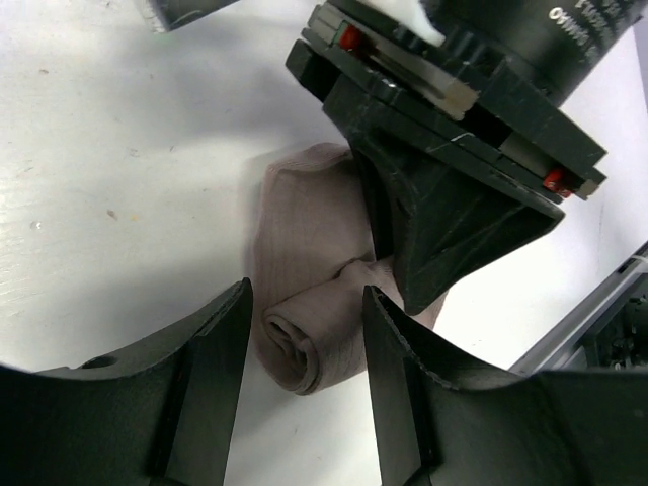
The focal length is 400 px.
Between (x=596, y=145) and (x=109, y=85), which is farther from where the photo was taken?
(x=109, y=85)

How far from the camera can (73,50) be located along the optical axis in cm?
13.6

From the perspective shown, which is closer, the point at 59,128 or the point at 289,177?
the point at 59,128

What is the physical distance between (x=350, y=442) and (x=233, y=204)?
12.9 cm

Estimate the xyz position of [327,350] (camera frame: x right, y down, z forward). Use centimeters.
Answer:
(0.2, 3.9, 14.6)

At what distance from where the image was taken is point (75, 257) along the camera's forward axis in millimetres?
132

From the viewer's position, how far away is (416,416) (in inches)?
2.57

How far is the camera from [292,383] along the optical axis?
0.152 metres

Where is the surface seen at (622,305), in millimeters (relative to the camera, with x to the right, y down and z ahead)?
(303, 60, 397)

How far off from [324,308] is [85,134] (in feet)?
0.350

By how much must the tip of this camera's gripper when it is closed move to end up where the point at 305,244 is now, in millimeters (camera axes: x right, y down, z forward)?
(-2, -18, 26)

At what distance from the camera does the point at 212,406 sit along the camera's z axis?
9.8cm

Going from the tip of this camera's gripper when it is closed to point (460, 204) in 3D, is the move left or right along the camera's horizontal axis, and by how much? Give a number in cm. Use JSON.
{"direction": "right", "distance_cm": 5.4}

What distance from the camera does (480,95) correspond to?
8.8 cm

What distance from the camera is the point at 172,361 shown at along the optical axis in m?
0.075

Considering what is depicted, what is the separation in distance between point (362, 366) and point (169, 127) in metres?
0.123

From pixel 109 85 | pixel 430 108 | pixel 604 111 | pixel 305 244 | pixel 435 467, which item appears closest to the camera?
pixel 435 467

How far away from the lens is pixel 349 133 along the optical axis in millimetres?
98

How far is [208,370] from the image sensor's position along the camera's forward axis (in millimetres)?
94

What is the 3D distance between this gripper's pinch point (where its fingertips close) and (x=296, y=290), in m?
0.024

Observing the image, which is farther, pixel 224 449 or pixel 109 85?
pixel 109 85

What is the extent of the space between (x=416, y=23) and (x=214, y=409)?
0.105 meters

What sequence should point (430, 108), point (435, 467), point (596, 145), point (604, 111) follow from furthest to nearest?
point (604, 111), point (596, 145), point (430, 108), point (435, 467)

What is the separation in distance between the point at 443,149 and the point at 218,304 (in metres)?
0.077

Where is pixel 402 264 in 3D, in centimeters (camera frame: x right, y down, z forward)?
(3.2, 0.8, 15.8)

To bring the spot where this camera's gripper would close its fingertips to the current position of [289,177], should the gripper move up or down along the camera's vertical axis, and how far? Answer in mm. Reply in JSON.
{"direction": "up", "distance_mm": 46}

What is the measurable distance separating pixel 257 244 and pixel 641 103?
2.013 feet
